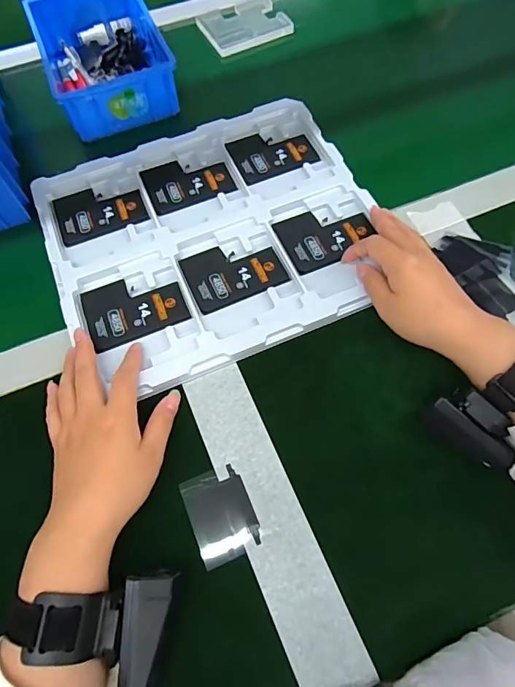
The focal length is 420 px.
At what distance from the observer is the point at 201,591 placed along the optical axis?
1.009 ft

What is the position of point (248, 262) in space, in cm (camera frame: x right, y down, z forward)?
(-0.9, -7.9, 41.6)

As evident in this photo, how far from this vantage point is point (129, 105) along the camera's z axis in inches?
19.13

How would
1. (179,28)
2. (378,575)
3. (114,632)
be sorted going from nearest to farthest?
1. (114,632)
2. (378,575)
3. (179,28)

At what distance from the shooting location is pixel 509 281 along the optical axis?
0.407m

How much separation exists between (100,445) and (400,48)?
76.2 centimetres

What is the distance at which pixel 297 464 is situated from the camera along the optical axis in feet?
1.132

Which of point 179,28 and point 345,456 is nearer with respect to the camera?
point 345,456

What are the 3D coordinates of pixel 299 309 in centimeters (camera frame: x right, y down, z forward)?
(3.8, -3.1, 38.5)

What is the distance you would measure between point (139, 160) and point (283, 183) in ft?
0.547

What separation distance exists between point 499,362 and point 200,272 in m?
0.268

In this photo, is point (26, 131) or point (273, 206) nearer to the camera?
point (273, 206)

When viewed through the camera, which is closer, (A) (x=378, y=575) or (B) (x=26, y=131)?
(A) (x=378, y=575)

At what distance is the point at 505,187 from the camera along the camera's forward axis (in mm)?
452

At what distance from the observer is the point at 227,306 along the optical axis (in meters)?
0.396

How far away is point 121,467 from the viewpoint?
0.303 metres

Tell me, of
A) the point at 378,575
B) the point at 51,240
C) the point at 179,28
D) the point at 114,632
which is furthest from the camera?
the point at 179,28

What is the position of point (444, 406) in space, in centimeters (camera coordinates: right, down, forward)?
(14.3, 4.8, 32.4)

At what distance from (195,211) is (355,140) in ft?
1.602

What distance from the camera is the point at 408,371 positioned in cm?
36.3

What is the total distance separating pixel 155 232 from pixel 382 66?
21.95 inches

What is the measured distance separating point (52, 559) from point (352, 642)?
0.212m

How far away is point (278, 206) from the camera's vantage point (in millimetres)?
441
